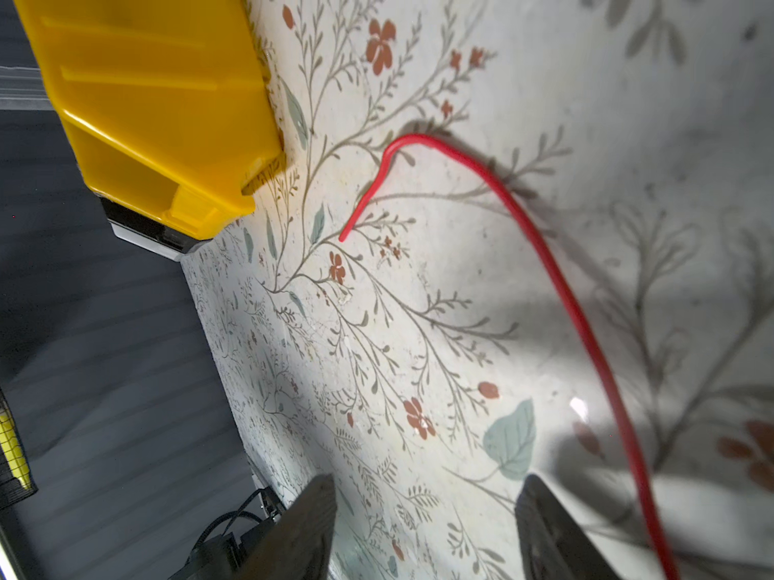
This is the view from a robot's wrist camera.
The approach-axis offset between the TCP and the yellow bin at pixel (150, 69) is 9.3 cm.
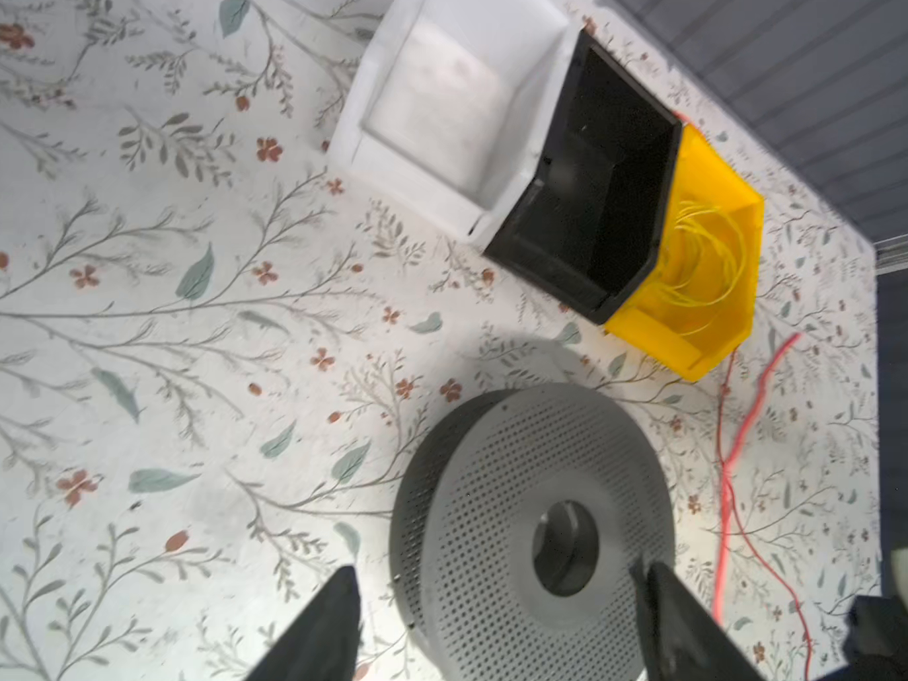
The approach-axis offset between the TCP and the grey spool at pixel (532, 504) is 14.4 cm.
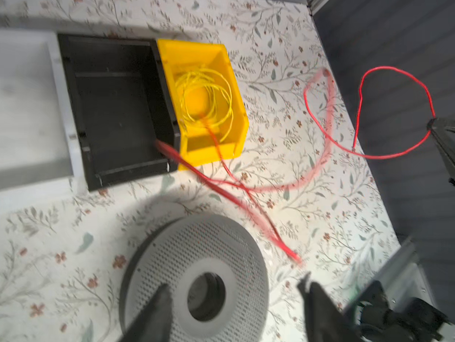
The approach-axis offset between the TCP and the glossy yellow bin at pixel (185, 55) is 36.5 cm.
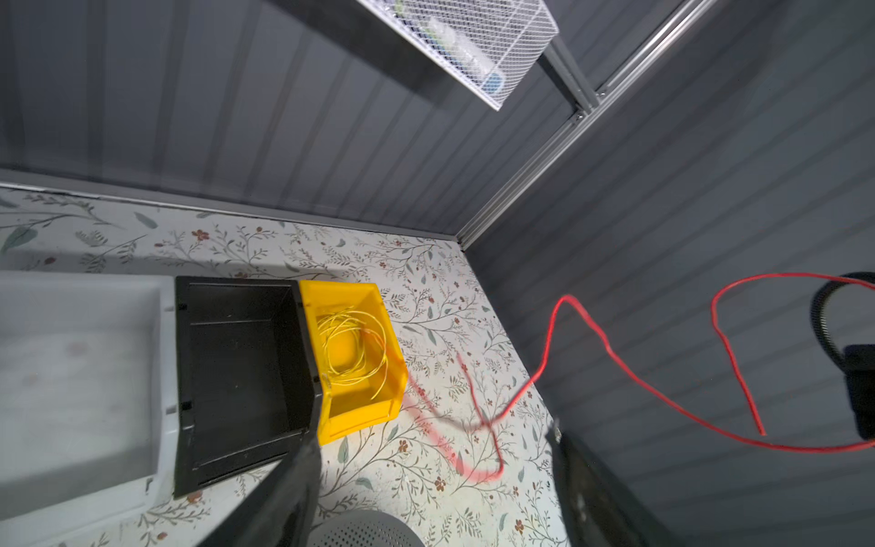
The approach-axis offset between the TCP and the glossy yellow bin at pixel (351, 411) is 20.6 cm.
